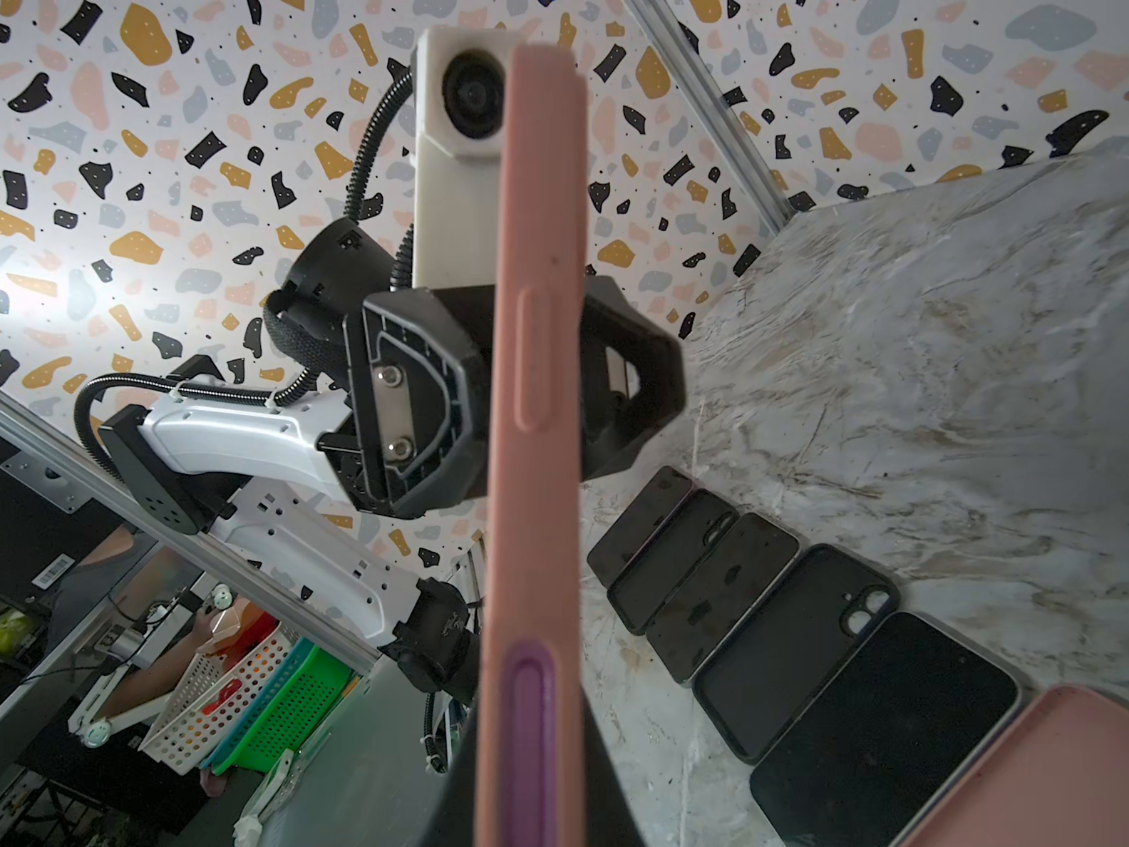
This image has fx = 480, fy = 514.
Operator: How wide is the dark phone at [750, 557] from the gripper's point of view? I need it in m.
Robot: Approximately 0.058 m.
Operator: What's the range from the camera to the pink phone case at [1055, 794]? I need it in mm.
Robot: Roughly 219 mm from the viewpoint.
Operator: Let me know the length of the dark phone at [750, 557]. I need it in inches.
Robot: Best guess, 5.7 in.
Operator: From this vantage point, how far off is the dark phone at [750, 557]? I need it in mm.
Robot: Somewhere near 410 mm.
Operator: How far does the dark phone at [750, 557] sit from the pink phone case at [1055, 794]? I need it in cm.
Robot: roughly 20.4 cm
